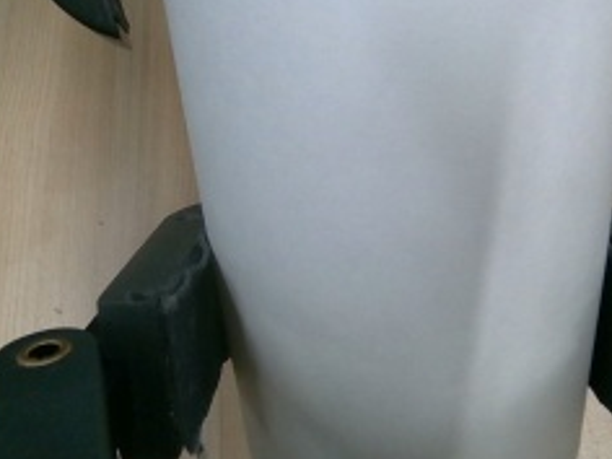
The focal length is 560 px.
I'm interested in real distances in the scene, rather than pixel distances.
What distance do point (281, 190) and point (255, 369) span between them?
0.031m

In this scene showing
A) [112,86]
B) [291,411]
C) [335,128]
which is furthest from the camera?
[112,86]

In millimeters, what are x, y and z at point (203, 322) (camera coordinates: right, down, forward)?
(-14, 13, 81)

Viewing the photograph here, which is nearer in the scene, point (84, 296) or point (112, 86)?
point (84, 296)

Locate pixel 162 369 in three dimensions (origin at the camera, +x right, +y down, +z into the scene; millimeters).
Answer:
(-18, 18, 73)

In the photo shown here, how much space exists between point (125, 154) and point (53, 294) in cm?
5.8

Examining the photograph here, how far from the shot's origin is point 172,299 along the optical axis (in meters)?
0.073

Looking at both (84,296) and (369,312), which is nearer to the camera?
(369,312)

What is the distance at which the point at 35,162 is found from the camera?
228 mm

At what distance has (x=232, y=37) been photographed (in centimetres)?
6.1

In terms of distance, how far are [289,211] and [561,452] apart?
55mm

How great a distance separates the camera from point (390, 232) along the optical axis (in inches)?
2.51

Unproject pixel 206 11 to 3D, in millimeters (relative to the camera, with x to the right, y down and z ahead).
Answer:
(-11, -24, 62)

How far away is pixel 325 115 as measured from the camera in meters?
0.060

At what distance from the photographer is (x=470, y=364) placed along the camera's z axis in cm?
7.0

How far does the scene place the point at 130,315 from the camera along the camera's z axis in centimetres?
7.2

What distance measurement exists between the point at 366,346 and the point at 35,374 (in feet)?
0.126

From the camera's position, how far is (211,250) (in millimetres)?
84

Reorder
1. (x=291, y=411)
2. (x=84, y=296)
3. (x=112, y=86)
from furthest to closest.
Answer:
1. (x=112, y=86)
2. (x=84, y=296)
3. (x=291, y=411)

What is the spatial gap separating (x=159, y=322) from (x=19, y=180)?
0.595 ft

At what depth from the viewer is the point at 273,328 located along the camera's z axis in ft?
0.250

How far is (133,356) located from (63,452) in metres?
0.018

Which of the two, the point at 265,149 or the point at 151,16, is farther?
the point at 151,16
